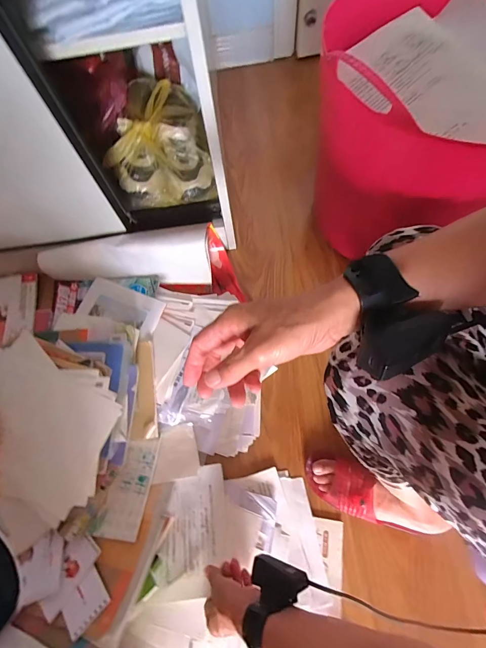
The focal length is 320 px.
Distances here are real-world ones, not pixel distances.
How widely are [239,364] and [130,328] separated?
45.4cm

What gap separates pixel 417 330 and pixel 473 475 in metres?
0.131

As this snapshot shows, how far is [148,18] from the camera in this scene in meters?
0.456

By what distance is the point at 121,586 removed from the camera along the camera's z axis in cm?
50.5

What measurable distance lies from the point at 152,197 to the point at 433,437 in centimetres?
68.2

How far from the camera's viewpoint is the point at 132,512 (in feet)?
1.854

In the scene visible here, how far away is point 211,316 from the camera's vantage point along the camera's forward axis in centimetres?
69.7

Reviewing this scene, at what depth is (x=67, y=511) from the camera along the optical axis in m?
0.517

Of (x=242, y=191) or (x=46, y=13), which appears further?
(x=242, y=191)

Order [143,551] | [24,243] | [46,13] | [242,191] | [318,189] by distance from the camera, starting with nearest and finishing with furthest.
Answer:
[46,13], [143,551], [318,189], [24,243], [242,191]

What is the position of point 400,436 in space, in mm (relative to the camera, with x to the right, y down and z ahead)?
(137, 98, 282)

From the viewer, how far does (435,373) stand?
0.912 ft

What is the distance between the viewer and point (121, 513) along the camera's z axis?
0.566 metres

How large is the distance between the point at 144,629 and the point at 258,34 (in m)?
1.429

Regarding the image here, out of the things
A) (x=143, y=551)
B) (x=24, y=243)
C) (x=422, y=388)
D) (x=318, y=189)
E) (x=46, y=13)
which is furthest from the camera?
(x=24, y=243)

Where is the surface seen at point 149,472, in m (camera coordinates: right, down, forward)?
(-0.173, 0.275, 0.599)

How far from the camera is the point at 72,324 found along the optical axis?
2.275 feet

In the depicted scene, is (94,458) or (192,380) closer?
(192,380)

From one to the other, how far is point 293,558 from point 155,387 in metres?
0.389

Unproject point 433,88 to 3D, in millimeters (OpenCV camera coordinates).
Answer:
(305, -377, 518)

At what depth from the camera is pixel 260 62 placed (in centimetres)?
103.1

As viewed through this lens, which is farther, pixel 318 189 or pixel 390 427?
pixel 318 189

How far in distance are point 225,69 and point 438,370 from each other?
46.06 inches
